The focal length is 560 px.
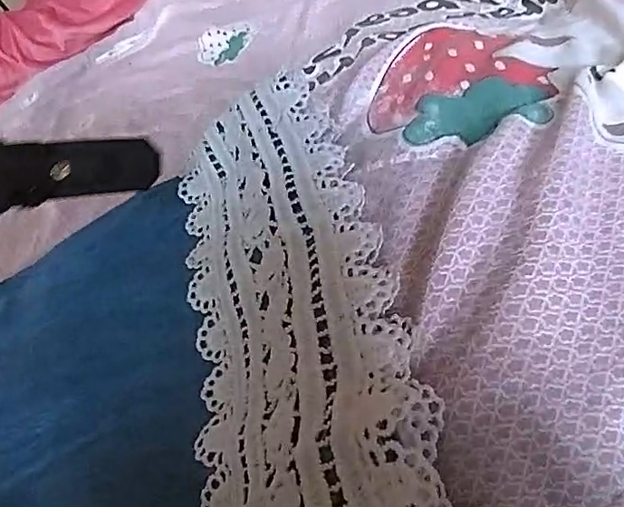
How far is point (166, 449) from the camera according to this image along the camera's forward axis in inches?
5.86

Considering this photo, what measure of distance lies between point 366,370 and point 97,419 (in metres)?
0.099

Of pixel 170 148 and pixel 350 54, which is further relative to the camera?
pixel 170 148

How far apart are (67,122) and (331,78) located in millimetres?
330

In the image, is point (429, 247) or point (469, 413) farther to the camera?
point (429, 247)

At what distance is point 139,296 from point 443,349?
0.400ft

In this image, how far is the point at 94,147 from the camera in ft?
0.508

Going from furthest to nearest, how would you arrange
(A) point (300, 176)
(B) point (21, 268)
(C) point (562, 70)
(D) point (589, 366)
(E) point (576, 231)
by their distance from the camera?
1. (B) point (21, 268)
2. (C) point (562, 70)
3. (A) point (300, 176)
4. (E) point (576, 231)
5. (D) point (589, 366)

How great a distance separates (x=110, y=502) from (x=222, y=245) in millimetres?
92

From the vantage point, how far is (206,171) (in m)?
0.217

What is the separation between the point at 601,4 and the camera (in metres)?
0.233

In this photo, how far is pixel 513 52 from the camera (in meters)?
0.216

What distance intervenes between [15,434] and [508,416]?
0.568 feet

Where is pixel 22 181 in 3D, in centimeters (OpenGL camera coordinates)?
(-7.4, 2.2, -13.0)

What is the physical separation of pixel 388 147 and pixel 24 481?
17.2cm

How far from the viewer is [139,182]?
17.3cm

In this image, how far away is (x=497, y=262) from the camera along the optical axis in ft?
0.451

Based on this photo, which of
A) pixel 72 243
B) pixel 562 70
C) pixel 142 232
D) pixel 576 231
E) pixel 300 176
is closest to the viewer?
pixel 576 231

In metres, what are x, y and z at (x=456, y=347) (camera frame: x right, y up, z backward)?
(0.035, -0.022, -0.129)

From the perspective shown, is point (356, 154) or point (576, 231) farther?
point (356, 154)

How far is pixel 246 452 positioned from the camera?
0.130 m

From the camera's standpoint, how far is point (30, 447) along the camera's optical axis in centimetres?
17.3

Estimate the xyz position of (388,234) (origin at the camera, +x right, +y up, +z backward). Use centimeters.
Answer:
(2.2, 0.6, -16.1)
